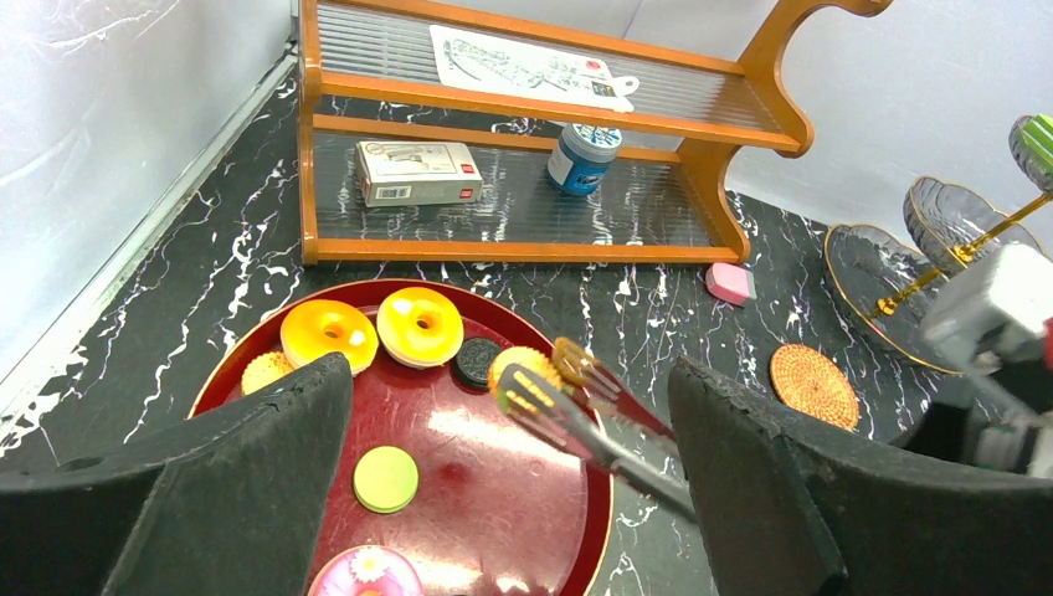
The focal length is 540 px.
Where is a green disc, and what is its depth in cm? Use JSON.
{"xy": [386, 477], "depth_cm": 37.3}
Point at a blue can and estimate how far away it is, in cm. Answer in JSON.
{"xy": [584, 154], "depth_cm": 57.0}
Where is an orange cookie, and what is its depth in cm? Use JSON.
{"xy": [522, 358], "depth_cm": 32.6}
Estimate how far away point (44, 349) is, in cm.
36.3
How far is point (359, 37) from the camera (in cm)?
41.9
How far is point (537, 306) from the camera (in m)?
0.523
